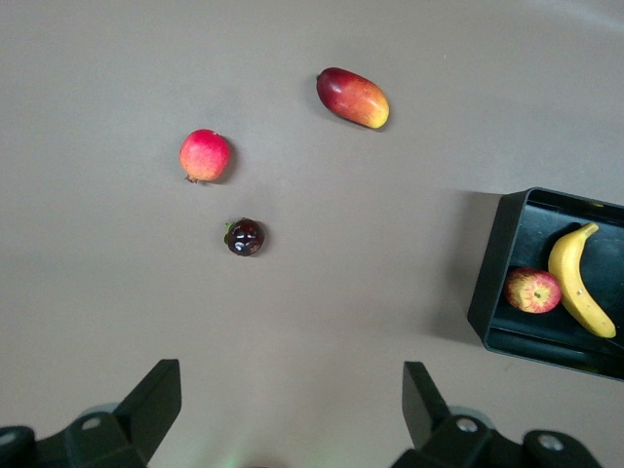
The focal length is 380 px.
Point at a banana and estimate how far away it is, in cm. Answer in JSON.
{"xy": [564, 260], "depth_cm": 58.5}
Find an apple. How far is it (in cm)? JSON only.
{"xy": [531, 290], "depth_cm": 56.9}
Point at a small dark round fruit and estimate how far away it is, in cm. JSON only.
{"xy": [244, 239], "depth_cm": 59.2}
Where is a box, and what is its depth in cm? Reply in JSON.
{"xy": [531, 218], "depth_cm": 61.3}
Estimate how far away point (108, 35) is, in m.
0.616
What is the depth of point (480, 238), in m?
0.625
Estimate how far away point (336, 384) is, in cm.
66.8
